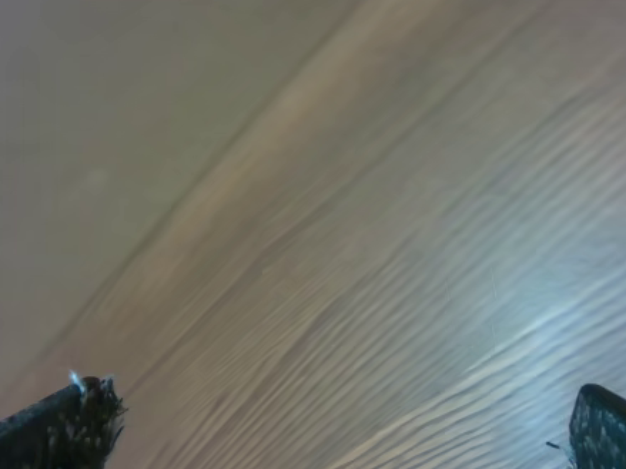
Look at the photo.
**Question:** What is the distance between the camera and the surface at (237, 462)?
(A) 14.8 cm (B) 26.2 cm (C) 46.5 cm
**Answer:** (C)

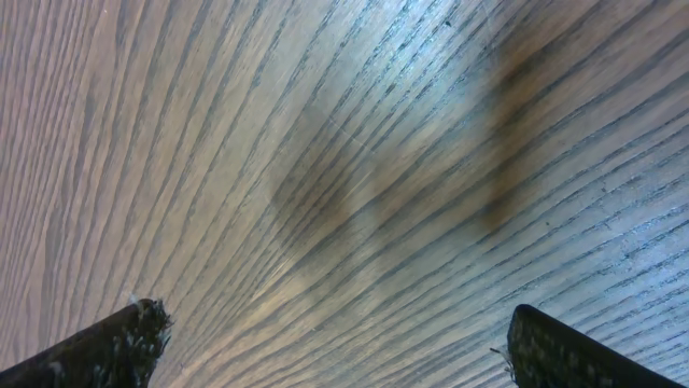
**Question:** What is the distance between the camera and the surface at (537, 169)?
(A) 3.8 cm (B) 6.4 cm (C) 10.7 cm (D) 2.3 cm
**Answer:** (C)

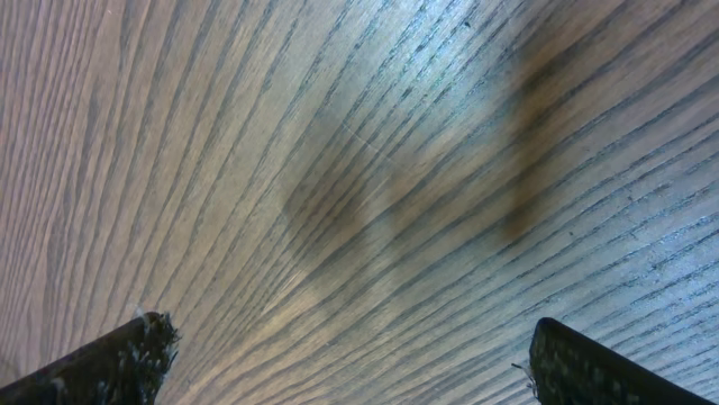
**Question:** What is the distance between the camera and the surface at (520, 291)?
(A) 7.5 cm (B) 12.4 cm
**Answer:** (B)

